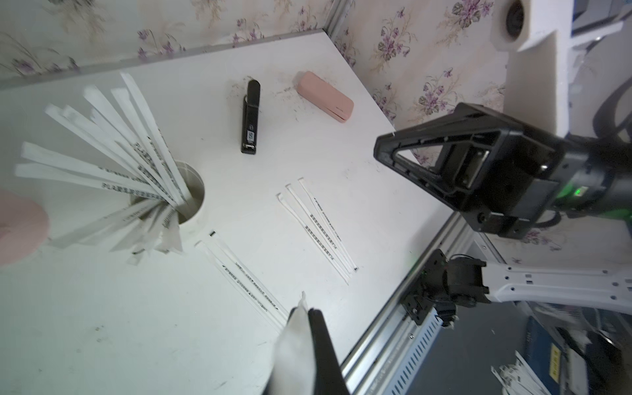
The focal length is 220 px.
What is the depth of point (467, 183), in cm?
16.4
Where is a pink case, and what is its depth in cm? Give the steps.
Position in the image: (314, 89)
Opposite edges: (300, 79), (350, 114)
Size in the image = √((350 - 300)² + (114 - 79)²) = 61 px
True size ≈ 16.2 cm
Distance from the camera = focal length · true size / size in the image = 220 · 16.2 / 61 = 58.4 cm
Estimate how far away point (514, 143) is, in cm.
14.3
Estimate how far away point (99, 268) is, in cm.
33.7
